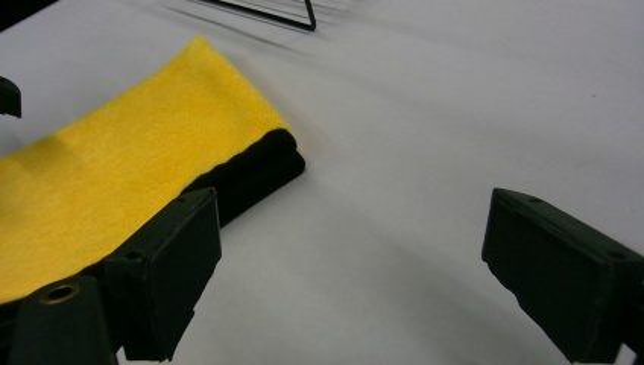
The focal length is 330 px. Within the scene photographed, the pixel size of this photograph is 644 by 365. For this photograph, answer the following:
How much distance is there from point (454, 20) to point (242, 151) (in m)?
0.179

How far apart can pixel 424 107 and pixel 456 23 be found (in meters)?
0.087

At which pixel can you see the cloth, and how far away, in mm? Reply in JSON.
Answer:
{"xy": [129, 183], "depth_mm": 201}

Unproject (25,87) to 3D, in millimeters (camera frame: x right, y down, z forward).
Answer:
(-287, -93, 317)

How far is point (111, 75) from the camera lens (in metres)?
0.296

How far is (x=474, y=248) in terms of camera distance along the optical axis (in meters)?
0.142

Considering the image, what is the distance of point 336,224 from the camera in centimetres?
16.2

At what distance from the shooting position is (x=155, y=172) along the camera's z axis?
0.662ft

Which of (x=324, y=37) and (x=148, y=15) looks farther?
(x=148, y=15)

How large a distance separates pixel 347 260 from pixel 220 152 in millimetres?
103

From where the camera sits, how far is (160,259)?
0.215 feet

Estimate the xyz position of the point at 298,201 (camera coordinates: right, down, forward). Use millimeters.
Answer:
(-12, 10, 175)

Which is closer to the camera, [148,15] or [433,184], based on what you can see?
[433,184]

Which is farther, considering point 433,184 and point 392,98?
point 392,98

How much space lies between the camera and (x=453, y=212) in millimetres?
153

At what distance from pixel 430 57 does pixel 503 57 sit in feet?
0.143

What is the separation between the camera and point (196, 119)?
0.221 meters

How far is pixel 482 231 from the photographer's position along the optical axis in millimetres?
145
